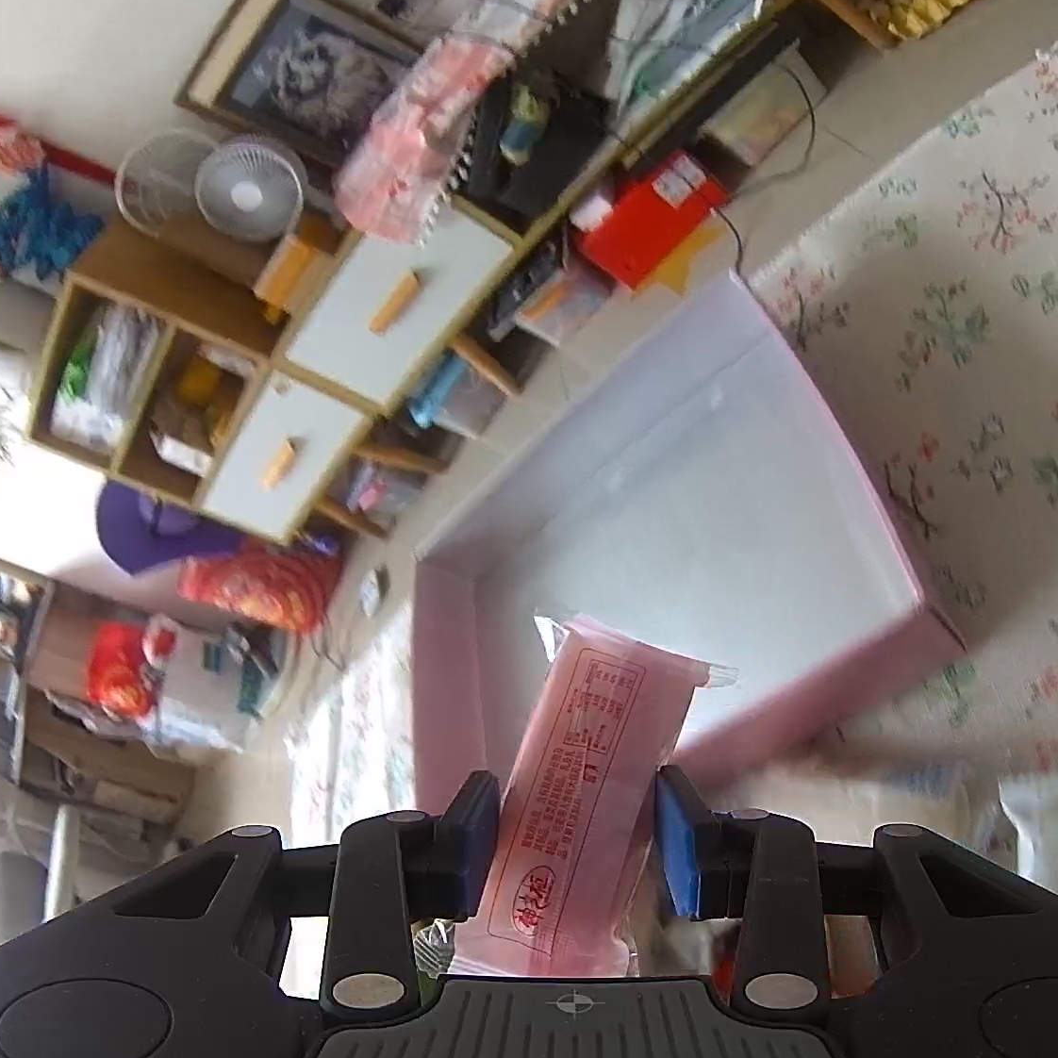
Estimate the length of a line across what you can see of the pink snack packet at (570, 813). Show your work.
Real size ≈ 2.8 cm
Edges: (505, 790), (647, 840)
Apparent size = √((647 − 505)² + (840 − 790)²) = 151 px
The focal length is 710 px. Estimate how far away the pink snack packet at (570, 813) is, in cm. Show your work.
Depth = focal length × real size / apparent size = 710 × 2.8 / 151 = 13.2 cm
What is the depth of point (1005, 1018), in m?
0.05
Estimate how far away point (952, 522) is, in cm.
22.6
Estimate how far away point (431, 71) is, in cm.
75.1
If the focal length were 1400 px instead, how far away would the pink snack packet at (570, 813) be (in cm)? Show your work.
Depth = focal length × real size / apparent size = 1400 × 2.8 / 151 = 26.0 cm
